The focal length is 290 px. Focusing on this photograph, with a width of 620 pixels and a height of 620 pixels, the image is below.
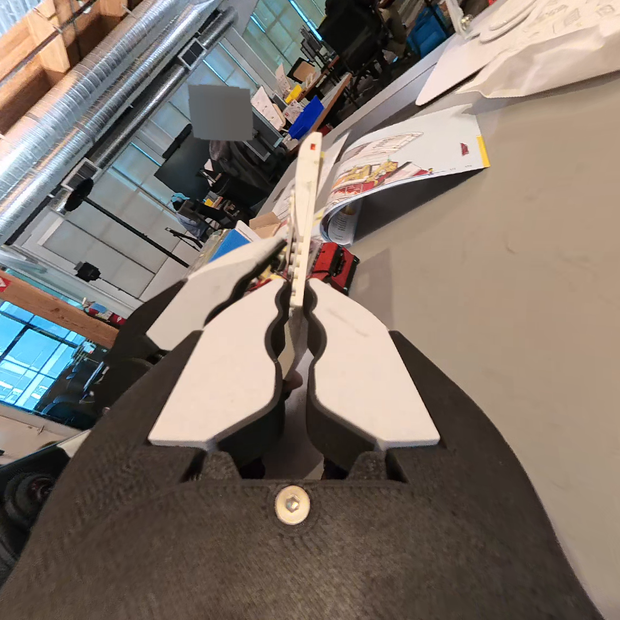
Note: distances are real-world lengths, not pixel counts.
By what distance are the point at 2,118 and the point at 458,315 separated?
221.80 inches

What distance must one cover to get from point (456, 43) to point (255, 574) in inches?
23.64

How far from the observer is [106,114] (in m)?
4.269

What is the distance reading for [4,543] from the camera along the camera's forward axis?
0.302ft

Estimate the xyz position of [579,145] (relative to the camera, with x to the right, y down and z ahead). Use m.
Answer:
(0.165, -0.103, 0.185)

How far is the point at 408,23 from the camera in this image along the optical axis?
432.5cm

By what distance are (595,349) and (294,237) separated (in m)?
0.138

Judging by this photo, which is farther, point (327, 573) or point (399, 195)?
point (399, 195)

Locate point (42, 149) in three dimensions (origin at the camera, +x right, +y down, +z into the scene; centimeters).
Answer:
(-351.2, -211.6, 364.6)

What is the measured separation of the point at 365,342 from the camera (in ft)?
0.302

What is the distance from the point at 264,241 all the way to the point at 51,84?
5939 mm

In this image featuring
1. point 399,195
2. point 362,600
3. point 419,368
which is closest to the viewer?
point 362,600

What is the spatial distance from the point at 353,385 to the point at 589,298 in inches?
5.22

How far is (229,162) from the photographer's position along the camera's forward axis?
2.216m

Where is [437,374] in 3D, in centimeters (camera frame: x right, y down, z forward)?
(3.4, 1.7, 8.2)

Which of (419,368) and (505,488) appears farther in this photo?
(419,368)

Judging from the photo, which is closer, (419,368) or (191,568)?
(191,568)

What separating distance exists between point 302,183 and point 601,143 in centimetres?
17.7

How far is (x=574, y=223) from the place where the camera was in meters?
0.162

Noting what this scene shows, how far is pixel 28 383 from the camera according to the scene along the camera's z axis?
4.330m

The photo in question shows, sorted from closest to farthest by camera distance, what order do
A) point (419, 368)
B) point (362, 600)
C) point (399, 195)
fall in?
point (362, 600) < point (419, 368) < point (399, 195)

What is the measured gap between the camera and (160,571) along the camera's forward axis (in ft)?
0.141

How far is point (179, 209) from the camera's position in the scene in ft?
12.623
